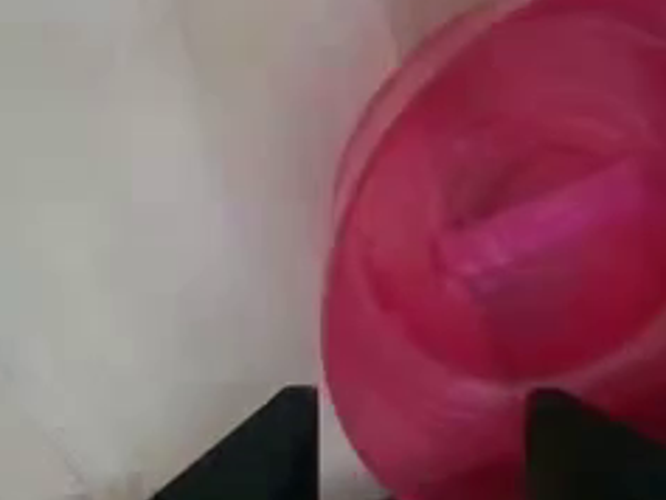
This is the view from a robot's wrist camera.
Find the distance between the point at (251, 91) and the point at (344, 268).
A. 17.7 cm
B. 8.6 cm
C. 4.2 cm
C
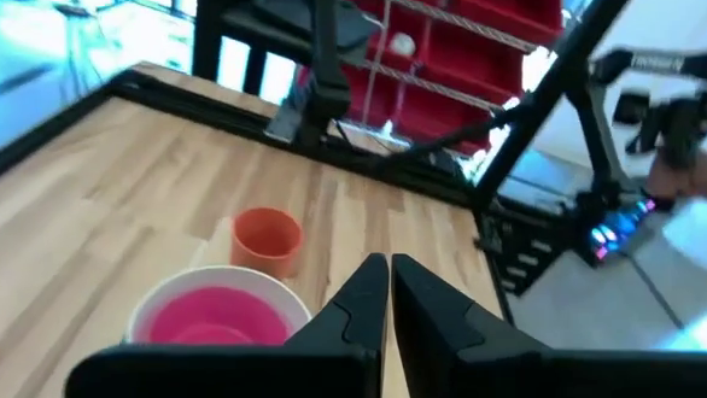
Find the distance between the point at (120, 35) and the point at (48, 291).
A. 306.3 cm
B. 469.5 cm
A
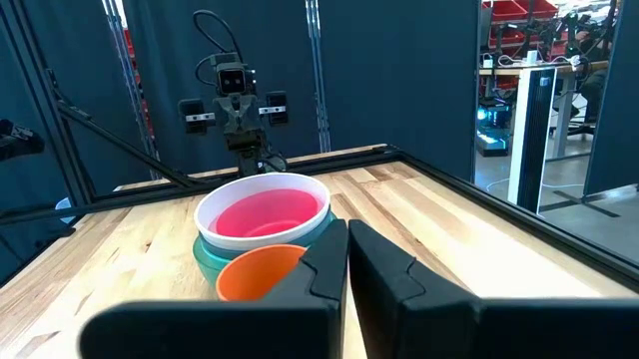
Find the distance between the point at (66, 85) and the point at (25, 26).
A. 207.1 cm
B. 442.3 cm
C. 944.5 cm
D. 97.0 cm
D
